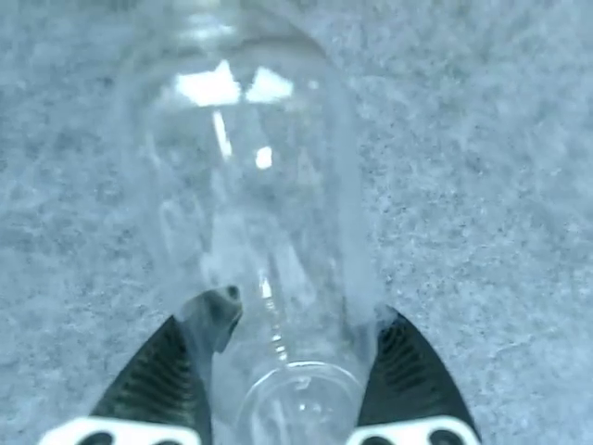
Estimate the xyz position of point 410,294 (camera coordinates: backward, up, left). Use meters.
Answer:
(-0.168, -0.029, -0.042)

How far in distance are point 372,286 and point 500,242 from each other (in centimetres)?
5.5

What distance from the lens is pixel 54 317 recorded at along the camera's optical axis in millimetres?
158

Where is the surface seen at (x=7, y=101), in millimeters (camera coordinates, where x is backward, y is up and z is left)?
(-148, 43, 107)

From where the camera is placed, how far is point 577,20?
159mm

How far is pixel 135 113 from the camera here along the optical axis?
15.0 centimetres

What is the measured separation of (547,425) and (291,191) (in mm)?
148

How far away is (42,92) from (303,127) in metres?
0.094

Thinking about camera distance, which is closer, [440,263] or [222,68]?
[222,68]

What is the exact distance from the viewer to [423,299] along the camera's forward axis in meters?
0.169

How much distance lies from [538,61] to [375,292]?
10.9 cm

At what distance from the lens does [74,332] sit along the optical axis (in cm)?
15.9

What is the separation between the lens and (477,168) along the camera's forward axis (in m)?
0.165

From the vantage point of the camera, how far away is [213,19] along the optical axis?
150 millimetres

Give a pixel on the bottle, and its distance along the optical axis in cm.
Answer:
(251,167), 14.5 cm

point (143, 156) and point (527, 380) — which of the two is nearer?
point (143, 156)

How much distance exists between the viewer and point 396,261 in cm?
16.6

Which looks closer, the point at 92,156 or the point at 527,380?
the point at 92,156
